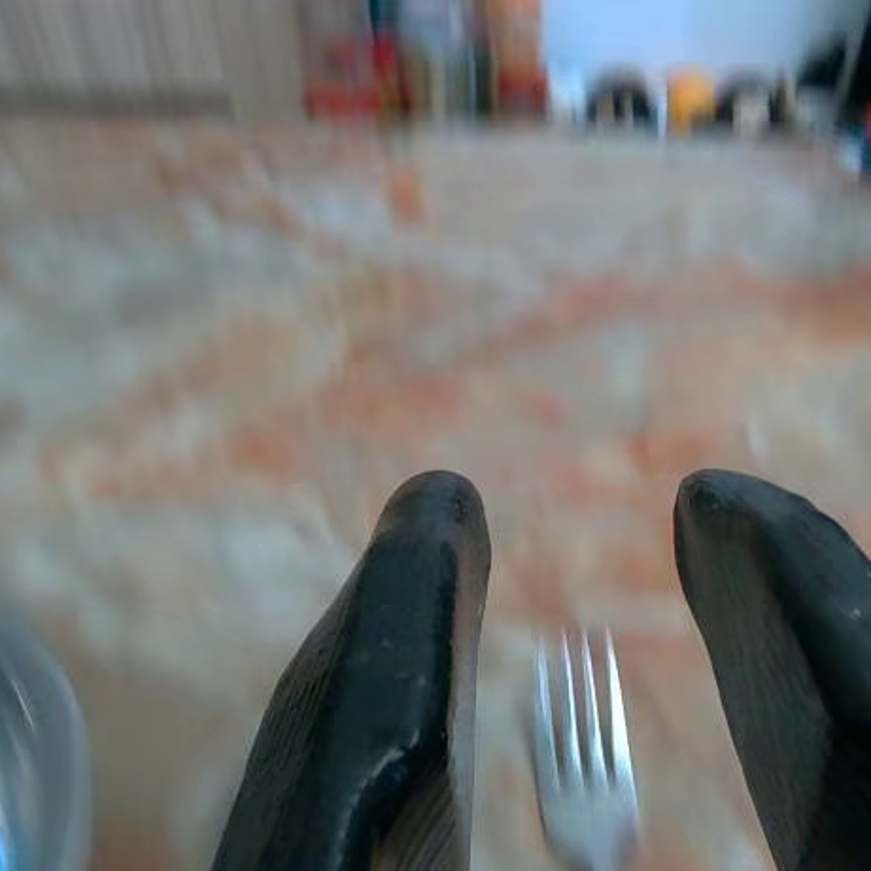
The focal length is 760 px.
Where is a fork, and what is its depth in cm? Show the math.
Position in the image: (586, 764)
Edges: (535, 777), (631, 764)
Apparent size = √((631 - 535)² + (777 - 764)²) = 97 px
Actual size ≈ 2.3 cm
Depth = focal length × actual size / apparent size = 760 × 2.3 / 97 = 18.0 cm
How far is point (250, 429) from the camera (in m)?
0.300
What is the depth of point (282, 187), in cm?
56.5
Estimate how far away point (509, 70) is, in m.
1.244
